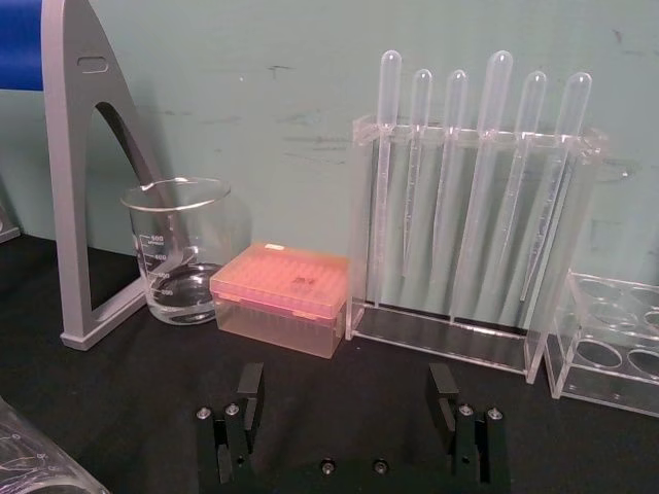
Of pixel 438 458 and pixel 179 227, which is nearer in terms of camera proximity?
pixel 438 458

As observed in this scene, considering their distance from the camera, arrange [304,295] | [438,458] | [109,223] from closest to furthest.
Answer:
1. [438,458]
2. [304,295]
3. [109,223]

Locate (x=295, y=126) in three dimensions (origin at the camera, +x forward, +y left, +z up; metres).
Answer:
(0.366, 0.029, 0.110)

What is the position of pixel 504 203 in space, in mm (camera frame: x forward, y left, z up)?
(329, -144, 36)

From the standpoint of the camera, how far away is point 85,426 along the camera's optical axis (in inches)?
10.76

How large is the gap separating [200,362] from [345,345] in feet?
0.400

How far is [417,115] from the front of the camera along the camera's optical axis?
320 millimetres

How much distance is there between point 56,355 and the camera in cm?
33.6

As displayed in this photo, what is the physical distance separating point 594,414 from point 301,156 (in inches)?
12.15

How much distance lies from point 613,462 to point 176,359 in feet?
1.041

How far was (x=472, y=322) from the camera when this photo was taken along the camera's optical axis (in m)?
0.381

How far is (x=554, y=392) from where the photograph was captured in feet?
0.977

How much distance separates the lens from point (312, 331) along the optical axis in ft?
1.084

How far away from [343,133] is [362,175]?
41 mm

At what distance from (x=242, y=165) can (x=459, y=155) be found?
0.672ft

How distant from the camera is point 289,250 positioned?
40.1 centimetres

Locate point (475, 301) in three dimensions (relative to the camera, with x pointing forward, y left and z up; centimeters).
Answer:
(37.7, -13.8, -5.0)

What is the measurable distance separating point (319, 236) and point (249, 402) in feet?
0.880

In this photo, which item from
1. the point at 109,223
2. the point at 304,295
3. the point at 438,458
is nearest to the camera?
the point at 438,458

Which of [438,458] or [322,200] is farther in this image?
[322,200]

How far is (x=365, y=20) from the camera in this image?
310mm

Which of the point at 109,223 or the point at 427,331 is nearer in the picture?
the point at 427,331

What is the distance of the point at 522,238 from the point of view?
339mm
